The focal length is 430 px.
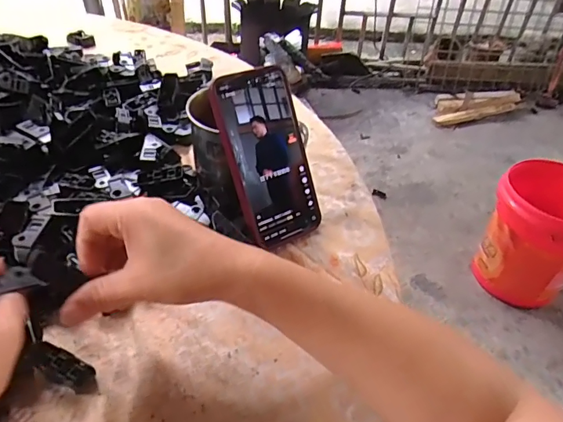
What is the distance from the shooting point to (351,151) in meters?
1.657

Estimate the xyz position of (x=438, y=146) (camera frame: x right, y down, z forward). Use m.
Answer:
(0.555, -0.229, 1.539)

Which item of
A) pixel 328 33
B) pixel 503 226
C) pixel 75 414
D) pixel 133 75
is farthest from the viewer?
pixel 328 33

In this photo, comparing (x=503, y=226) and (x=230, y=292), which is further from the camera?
(x=503, y=226)

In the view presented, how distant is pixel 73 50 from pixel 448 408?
656mm

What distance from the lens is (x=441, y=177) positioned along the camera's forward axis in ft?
4.743

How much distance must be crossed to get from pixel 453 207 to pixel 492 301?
1.045 feet

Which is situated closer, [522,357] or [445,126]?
[522,357]

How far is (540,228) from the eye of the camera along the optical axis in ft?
3.516

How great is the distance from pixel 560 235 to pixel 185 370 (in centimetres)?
106.7

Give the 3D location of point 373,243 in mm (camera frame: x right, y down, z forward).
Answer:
(91, 32, 429)

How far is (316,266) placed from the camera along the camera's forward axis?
402 mm

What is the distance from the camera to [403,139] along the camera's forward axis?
1.580 metres

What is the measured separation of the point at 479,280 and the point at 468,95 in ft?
2.249

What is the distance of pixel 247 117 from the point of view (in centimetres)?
38.3

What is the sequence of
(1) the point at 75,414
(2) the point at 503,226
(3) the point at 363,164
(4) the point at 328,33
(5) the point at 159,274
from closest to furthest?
(5) the point at 159,274, (1) the point at 75,414, (2) the point at 503,226, (3) the point at 363,164, (4) the point at 328,33

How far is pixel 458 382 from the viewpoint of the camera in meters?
0.279

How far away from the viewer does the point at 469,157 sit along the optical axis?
58.06 inches

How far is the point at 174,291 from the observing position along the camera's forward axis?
0.260m

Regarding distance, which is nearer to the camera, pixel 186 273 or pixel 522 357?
pixel 186 273

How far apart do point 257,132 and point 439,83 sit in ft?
4.758

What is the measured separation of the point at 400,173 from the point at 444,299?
0.460m

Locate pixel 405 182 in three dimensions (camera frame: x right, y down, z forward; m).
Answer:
(0.416, -0.095, 1.462)
